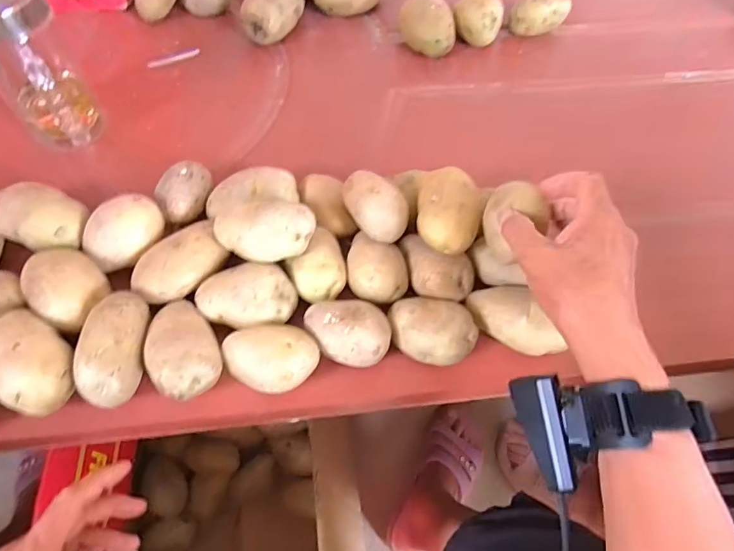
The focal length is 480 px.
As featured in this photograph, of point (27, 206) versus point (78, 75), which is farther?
point (78, 75)

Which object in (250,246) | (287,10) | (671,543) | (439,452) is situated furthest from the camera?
(439,452)

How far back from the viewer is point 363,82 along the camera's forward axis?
1.832 ft

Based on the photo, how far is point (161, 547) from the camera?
0.598 meters

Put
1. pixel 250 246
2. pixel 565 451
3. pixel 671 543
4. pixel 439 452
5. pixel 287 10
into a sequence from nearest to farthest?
pixel 671 543 → pixel 565 451 → pixel 250 246 → pixel 287 10 → pixel 439 452

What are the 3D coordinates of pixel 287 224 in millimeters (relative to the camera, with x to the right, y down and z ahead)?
(-60, -39, 361)

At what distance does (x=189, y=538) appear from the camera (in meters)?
0.608

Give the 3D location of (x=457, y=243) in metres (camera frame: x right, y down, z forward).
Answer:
(0.070, -0.025, 0.370)

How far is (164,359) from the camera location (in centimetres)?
33.1

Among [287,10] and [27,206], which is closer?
[27,206]

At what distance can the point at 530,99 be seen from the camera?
1.777 ft

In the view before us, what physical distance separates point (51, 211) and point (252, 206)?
0.552 feet

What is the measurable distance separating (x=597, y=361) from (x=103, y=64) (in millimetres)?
573

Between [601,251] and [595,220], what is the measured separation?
24mm

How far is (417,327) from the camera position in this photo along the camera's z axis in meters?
0.362

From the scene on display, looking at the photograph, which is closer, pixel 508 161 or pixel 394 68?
pixel 508 161

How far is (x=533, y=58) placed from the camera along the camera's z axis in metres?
0.585

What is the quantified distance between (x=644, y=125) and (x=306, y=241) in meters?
0.425

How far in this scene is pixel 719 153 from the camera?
54.5 centimetres

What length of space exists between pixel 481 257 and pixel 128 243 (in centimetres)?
29.2

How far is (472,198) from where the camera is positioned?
378mm

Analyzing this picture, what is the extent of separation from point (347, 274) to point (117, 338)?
0.177 m

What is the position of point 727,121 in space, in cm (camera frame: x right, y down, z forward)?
(40.8, -17.4, 55.3)
